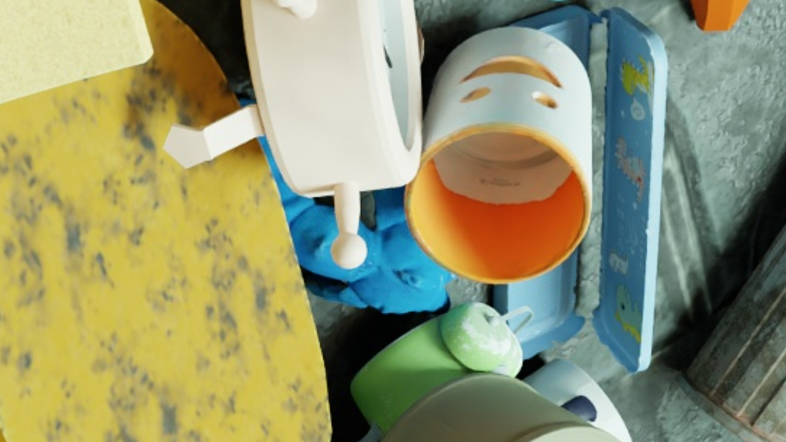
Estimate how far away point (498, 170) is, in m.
0.587
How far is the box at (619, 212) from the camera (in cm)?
71.5
